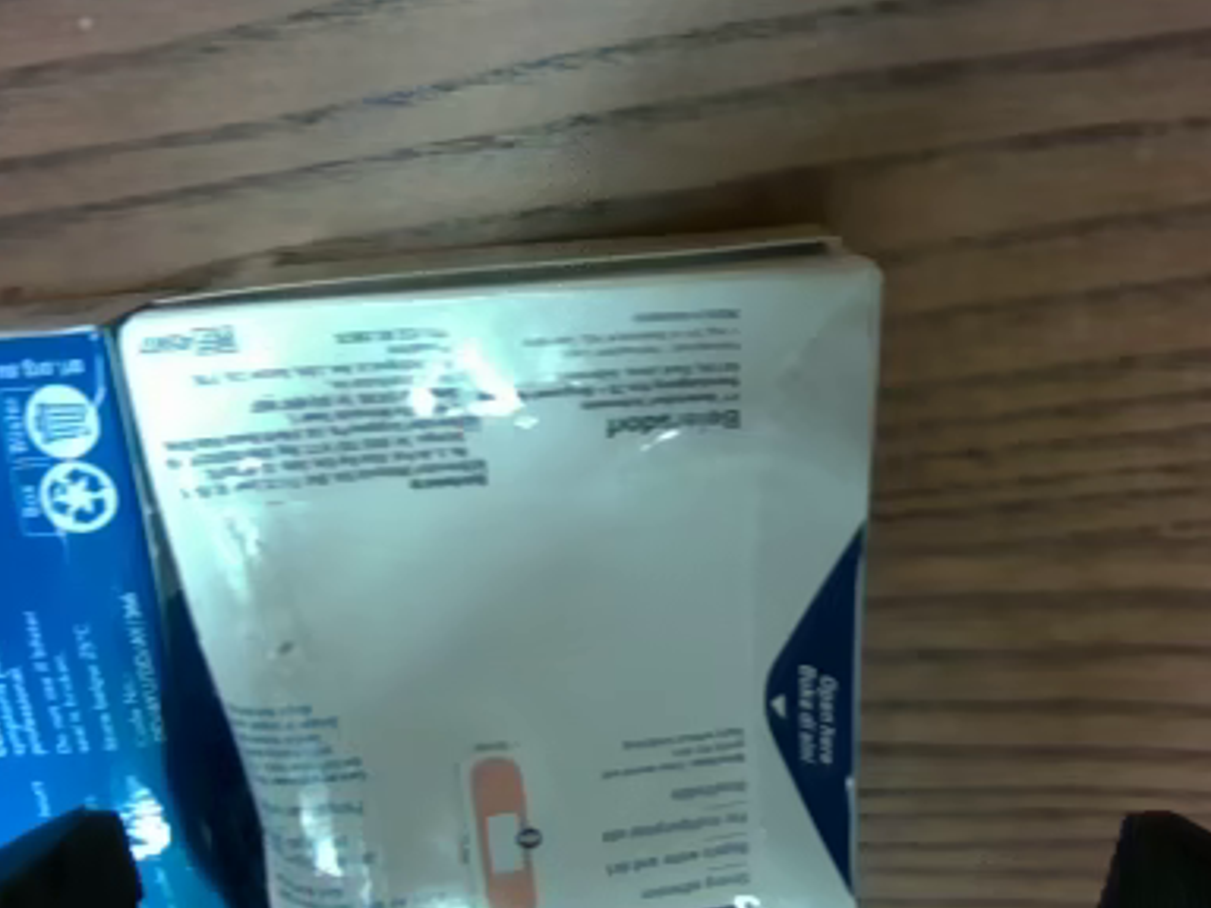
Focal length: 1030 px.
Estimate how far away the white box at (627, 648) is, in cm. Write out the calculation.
True span ≈ 7.5 cm
Endpoints: (211, 667), (857, 638)
Span in the image = √((857 − 211)² + (667 − 638)²) = 647 px
Depth = focal length × true span / span in the image = 1030 × 7.5 / 647 = 11.9 cm
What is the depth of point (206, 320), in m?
0.107
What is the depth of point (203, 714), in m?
0.143
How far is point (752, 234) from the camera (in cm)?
13.8
